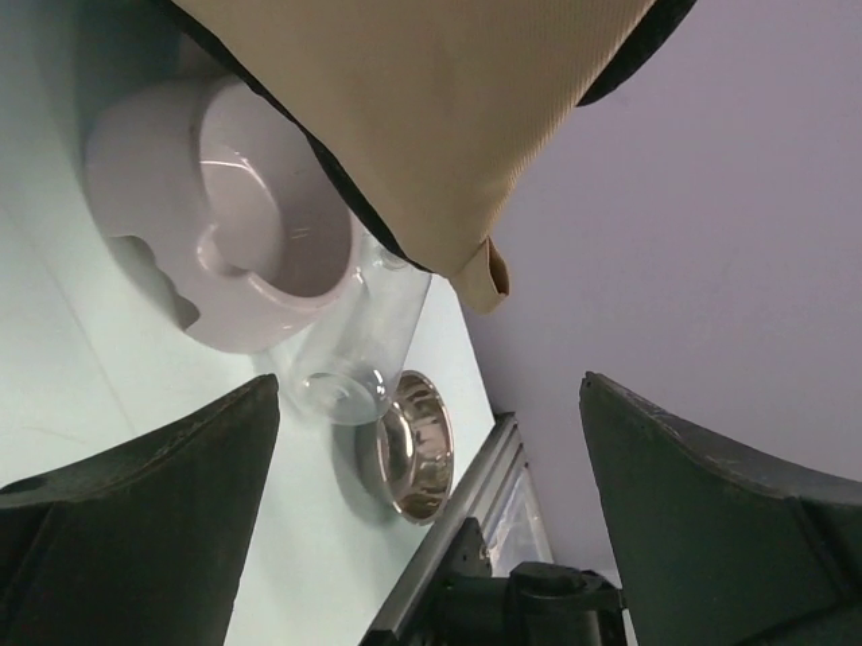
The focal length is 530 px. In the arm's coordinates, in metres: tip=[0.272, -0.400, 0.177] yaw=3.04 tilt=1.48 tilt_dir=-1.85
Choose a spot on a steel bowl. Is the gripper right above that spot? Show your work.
Steel bowl: at (406, 456)
Where the gripper would land: (75, 459)
Offset right in the image ~ 0.259 m
Offset up in the image ~ 0.057 m
Image right, in the arm's axes = (cos(yaw), sin(yaw)) = (cos(3.04), sin(3.04)) = (-0.995, 0.101)
Image up, in the arm's axes = (-sin(yaw), cos(yaw)) = (-0.101, -0.995)
Move = offset right * image right + offset up * image up = 0.259 * (-0.995, 0.101) + 0.057 * (-0.101, -0.995) = (-0.263, -0.031) m
New position = tip + move = (0.272, -0.400) + (-0.263, -0.031) = (0.009, -0.431) m
Length of the move = sqrt((-0.263)**2 + (-0.031)**2) = 0.265 m
Lined up (within 0.02 m)? 0.265 >= 0.02, so no
